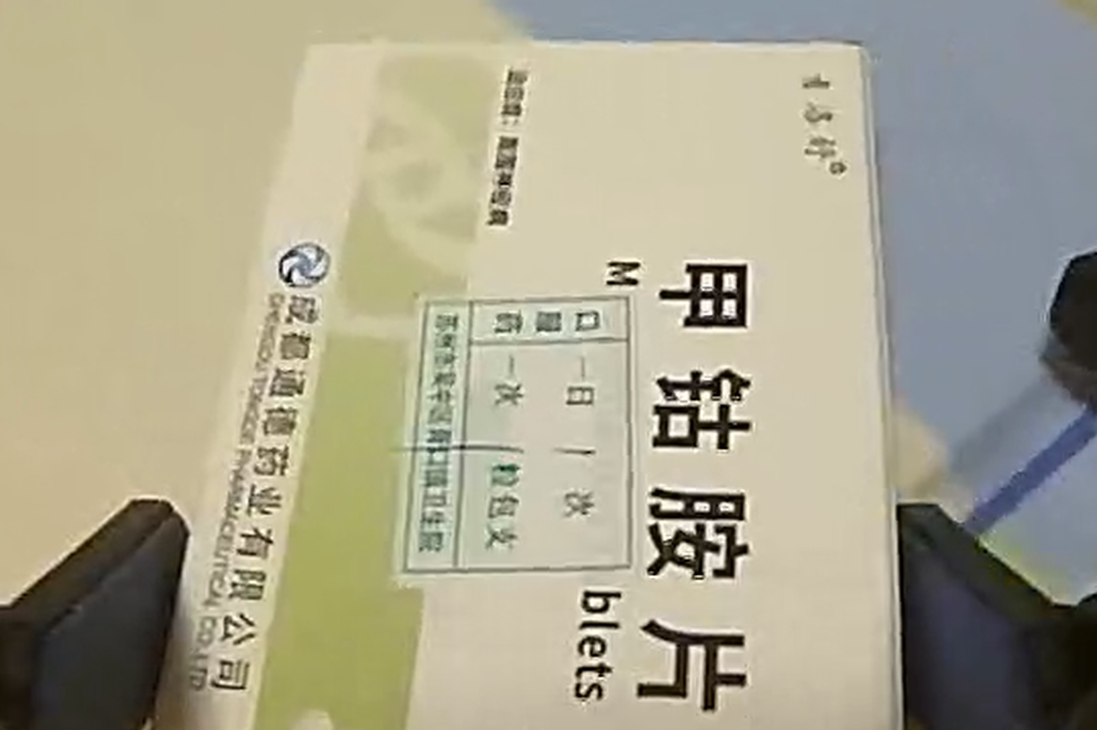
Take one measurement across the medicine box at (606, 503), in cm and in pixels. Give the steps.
True size ≈ 6.6 cm
Opposite edges: (194, 501), (890, 505)
Size in the image = √((890 − 194)² + (505 − 501)²) = 696 px
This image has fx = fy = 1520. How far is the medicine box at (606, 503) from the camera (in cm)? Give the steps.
Distance from the camera = focal length × true size ÷ size in the image = 1520 × 6.6 ÷ 696 = 14.4 cm
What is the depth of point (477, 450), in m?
0.143
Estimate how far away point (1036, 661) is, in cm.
10.4
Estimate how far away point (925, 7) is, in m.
0.222
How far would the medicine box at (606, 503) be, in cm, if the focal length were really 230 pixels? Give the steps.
Distance from the camera = focal length × true size ÷ size in the image = 230 × 6.6 ÷ 696 = 2.2 cm
